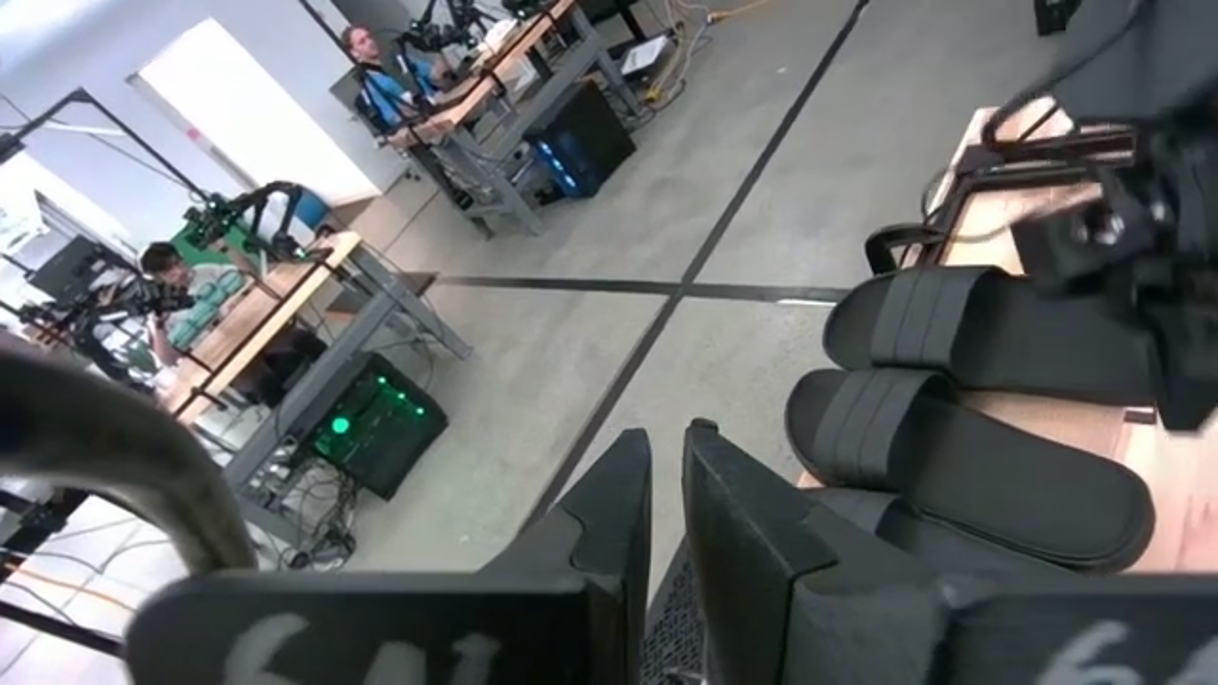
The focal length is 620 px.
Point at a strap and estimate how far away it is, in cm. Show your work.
Pixel: (920, 320)
Edges: (885, 298), (960, 325)
Size in pixels = √((960 - 885)² + (325 - 298)²) = 80 px
True size ≈ 6.2 cm
Distance = focal length × true size / size in pixels = 620 × 6.2 / 80 = 48.0 cm
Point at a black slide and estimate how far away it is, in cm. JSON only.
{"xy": [885, 436], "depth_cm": 44.2}
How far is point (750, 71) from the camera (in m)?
3.62
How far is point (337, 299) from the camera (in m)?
2.99
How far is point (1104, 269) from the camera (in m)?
0.33
